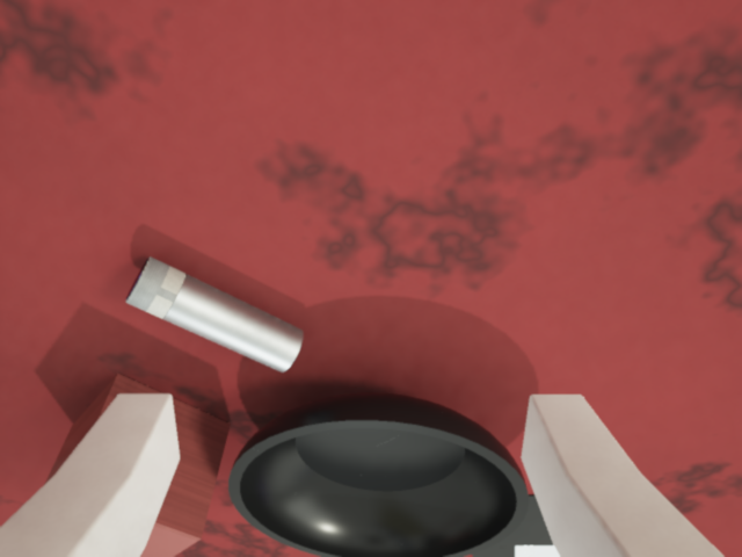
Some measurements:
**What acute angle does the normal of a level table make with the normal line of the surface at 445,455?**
0°

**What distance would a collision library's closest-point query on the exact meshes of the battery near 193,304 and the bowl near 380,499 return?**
0.013 meters

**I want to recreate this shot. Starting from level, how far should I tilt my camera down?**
46°

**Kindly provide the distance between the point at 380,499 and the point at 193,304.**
0.125 meters

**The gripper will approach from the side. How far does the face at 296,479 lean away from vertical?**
51°

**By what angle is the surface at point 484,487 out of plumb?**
45°

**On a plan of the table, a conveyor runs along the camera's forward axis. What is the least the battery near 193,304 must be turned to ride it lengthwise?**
59°

